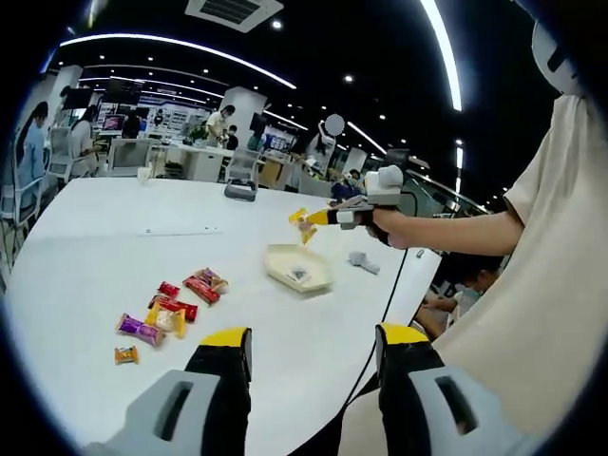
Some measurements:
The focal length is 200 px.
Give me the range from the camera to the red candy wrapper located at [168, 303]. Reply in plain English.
Estimated at 0.274 meters.

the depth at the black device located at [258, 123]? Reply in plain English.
3.479 meters from the camera.

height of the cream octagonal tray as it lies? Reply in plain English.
It stands 0.025 meters high.

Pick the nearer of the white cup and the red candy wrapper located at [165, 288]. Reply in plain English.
The red candy wrapper sits closer.

